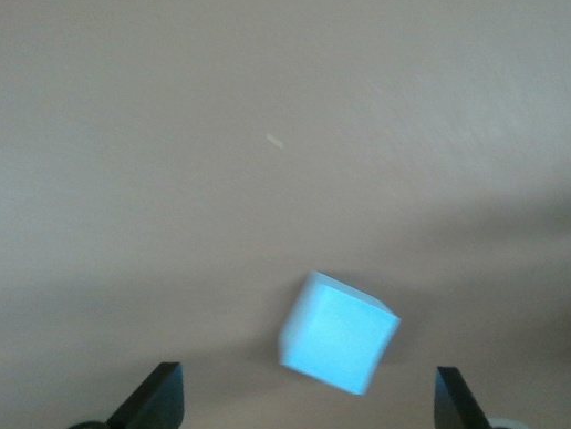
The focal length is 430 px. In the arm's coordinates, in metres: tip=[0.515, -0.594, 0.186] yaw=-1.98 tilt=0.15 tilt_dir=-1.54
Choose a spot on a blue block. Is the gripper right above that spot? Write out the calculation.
Blue block: at (338, 332)
Where the gripper would land: (293, 302)
Gap right in the picture: about 0.029 m
Gap up in the picture: about -0.011 m
Picture right, in the arm's axes = (cos(yaw), sin(yaw)) = (cos(-1.98), sin(-1.98)) = (-0.398, -0.917)
Picture up, in the arm's axes = (-sin(yaw), cos(yaw)) = (0.917, -0.398)
Move = gap right * picture right + gap up * picture up = 0.029 * (-0.398, -0.917) + (-0.011) * (0.917, -0.398) = (-0.022, -0.022) m
New position = tip + move = (0.515, -0.594) + (-0.022, -0.022) = (0.493, -0.616) m
Distance to move = sqrt((-0.022)^2 + (-0.022)^2) = 0.031 m
Lined up (within 0.02 m)? 0.031 >= 0.02, so no
